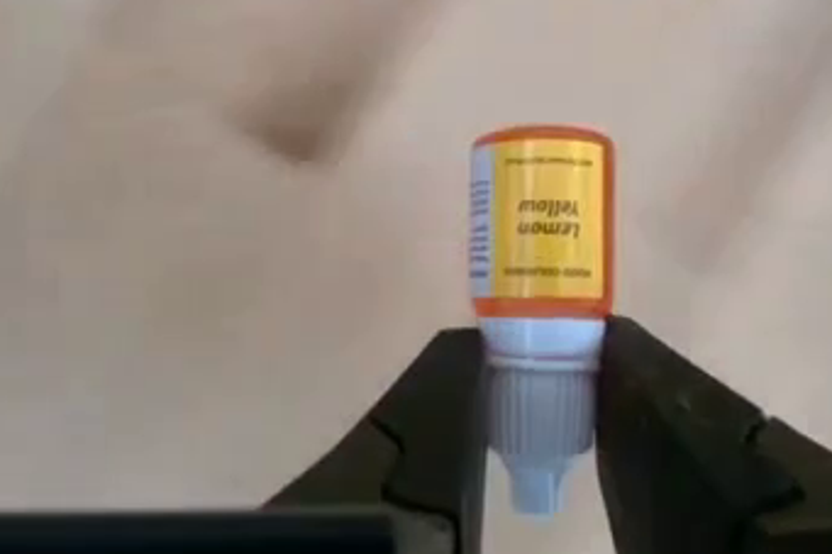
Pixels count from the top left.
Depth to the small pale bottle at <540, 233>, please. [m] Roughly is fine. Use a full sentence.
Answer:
The small pale bottle at <540, 233> sits 0.09 m from the camera.
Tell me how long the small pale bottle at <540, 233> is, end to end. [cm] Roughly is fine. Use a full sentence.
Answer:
Lengthwise, the small pale bottle at <540, 233> comes in at around 5 cm.
